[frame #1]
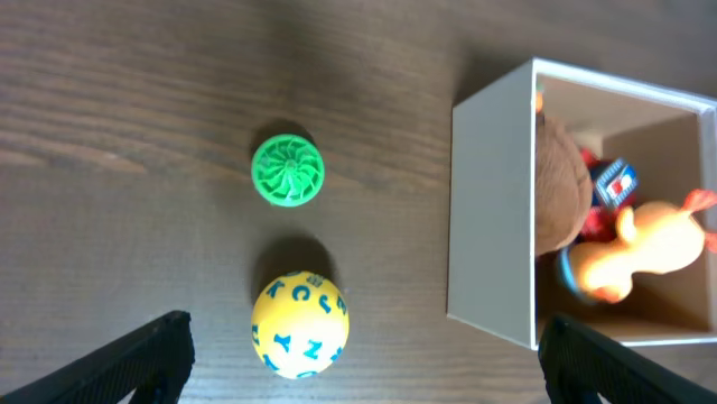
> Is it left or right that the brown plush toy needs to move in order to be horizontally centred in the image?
Left.
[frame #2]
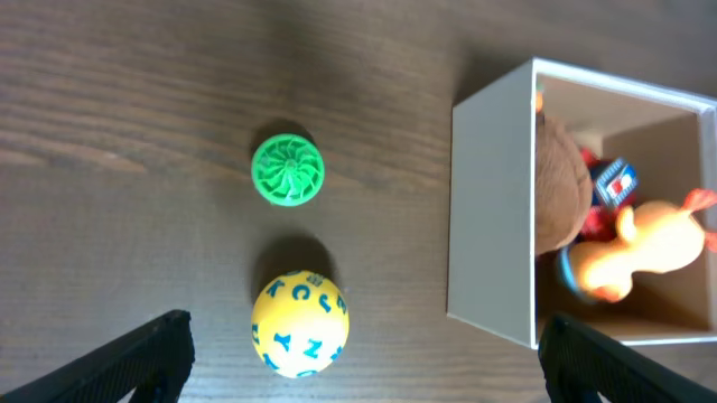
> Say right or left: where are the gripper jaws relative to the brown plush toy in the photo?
Left.
